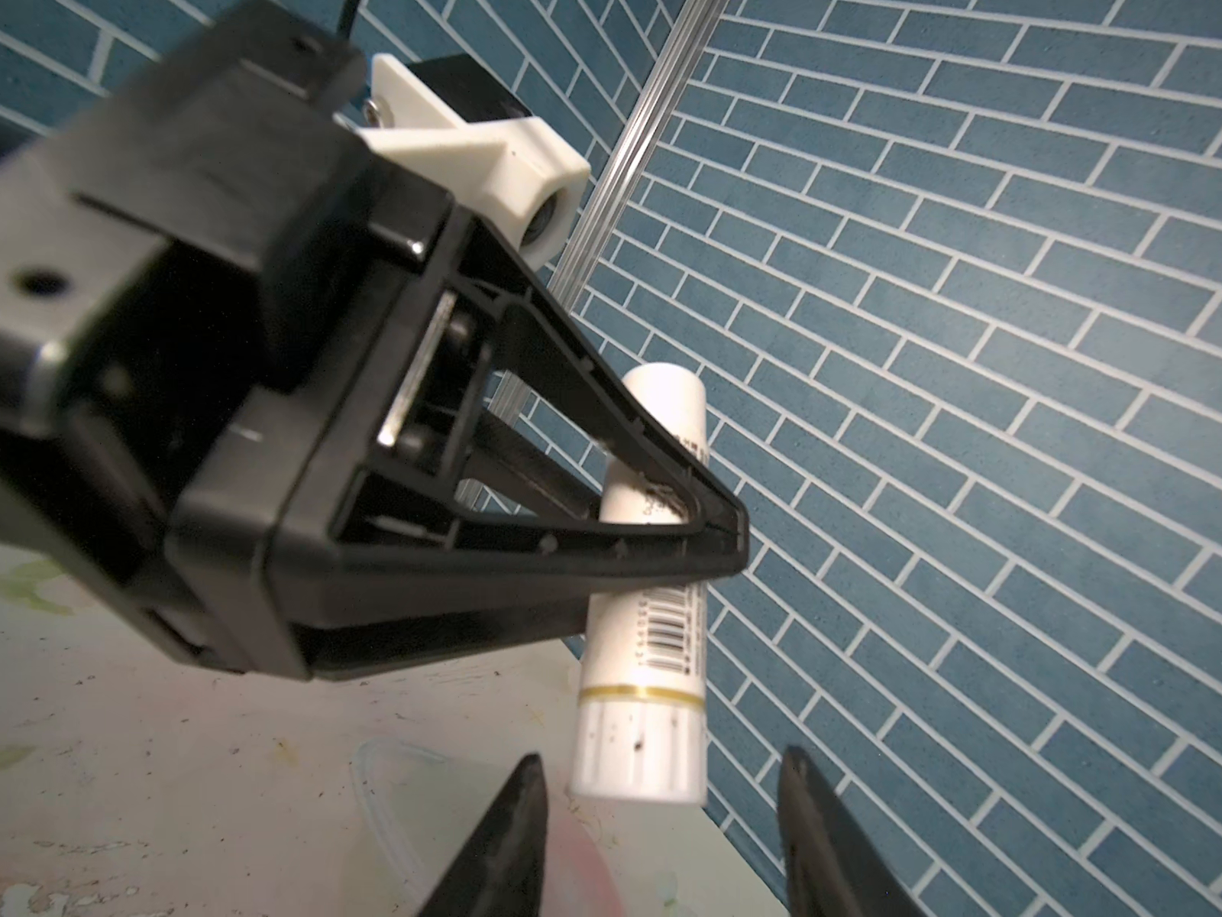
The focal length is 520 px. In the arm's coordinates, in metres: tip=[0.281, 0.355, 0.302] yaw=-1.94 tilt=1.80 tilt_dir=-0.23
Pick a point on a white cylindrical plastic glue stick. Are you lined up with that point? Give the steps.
White cylindrical plastic glue stick: at (644, 646)
Going straight down, the gripper lands at: (649, 776)
Offset right in the image ≈ -0.013 m
Offset up in the image ≈ 0.005 m
Image right, in the arm's axes = (cos(yaw), sin(yaw)) = (cos(-1.94), sin(-1.94)) = (-0.361, -0.933)
Image up, in the arm's axes = (-sin(yaw), cos(yaw)) = (0.933, -0.361)
Move = offset right × image right + offset up × image up = -0.013 × (-0.361, -0.933) + 0.005 × (0.933, -0.361) = (0.009, 0.010) m
New position = tip + move = (0.281, 0.355) + (0.009, 0.010) = (0.290, 0.365) m
Distance to move = √(0.009² + 0.010²) = 0.013 m
Lined up (within 0.02 m)? 0.013 < 0.02, so yes
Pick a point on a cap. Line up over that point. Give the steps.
Cap: at (624, 730)
Going straight down, the gripper lands at: (649, 776)
Offset right in the image ≈ -0.010 m
Offset up in the image ≈ -0.003 m
Image right, in the arm's axes = (cos(yaw), sin(yaw)) = (cos(-1.94), sin(-1.94)) = (-0.361, -0.933)
Image up, in the arm's axes = (-sin(yaw), cos(yaw)) = (0.933, -0.361)
Move = offset right × image right + offset up × image up = -0.010 × (-0.361, -0.933) + (-0.003) × (0.933, -0.361) = (0.001, 0.010) m
New position = tip + move = (0.281, 0.355) + (0.001, 0.010) = (0.282, 0.365) m
Distance to move = √(0.001² + 0.010²) = 0.010 m
Lined up to begin with (within 0.02 m)? 0.010 < 0.02, so yes
